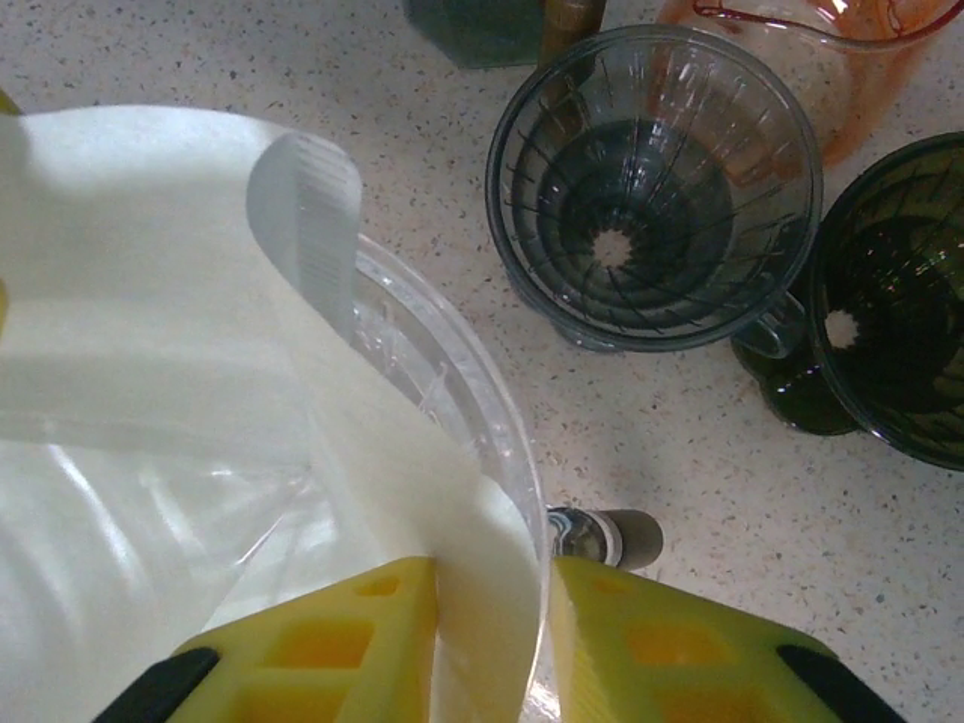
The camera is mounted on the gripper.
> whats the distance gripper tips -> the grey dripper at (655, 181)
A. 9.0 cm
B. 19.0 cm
B
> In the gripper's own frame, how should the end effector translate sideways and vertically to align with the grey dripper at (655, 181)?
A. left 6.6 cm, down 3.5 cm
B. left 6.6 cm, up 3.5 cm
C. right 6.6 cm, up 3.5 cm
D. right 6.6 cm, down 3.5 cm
C
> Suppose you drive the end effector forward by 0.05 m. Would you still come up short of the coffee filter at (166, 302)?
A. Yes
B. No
B
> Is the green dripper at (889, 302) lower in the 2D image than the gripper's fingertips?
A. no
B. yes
A
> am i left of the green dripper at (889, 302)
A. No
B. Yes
B
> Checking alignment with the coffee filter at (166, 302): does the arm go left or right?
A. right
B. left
B
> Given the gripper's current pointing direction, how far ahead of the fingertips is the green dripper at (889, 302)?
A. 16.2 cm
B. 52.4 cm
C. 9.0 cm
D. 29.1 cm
A
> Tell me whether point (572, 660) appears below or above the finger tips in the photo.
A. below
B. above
A
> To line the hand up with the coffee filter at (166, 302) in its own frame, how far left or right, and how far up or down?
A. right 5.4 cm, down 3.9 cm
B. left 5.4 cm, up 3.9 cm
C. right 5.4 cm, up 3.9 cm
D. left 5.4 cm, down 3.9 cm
B
